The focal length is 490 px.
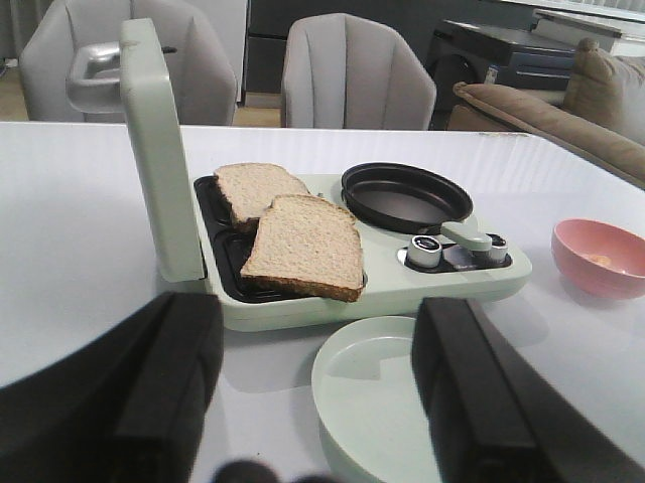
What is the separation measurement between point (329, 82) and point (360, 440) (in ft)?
3.93

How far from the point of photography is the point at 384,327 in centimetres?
47.5

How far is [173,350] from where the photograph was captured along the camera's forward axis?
0.303ft

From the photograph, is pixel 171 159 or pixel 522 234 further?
pixel 522 234

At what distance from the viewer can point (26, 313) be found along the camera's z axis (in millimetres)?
451

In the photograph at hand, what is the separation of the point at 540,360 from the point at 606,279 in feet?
0.46

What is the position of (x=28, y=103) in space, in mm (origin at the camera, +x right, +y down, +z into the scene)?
(-667, -263, 1128)

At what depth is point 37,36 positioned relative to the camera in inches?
43.94

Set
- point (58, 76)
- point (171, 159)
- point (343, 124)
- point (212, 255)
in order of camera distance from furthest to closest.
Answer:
1. point (343, 124)
2. point (58, 76)
3. point (212, 255)
4. point (171, 159)

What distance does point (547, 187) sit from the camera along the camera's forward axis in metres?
0.91

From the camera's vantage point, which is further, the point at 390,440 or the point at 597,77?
the point at 597,77

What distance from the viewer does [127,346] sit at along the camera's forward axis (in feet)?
0.28

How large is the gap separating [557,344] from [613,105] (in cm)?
160.9

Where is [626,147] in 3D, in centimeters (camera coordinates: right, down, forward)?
(86.4, -20.5, 142.3)

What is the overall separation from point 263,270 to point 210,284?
4.8 cm

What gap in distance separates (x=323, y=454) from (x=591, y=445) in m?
0.33

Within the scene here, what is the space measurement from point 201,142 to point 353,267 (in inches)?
19.78

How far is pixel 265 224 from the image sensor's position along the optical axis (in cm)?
48.2

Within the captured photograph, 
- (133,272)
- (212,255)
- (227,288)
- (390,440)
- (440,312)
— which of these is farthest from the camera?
(133,272)

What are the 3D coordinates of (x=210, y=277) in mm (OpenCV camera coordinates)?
(-100, 51, 437)

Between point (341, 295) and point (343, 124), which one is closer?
point (341, 295)

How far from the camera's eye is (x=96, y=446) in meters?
0.07

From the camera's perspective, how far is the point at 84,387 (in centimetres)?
7.3
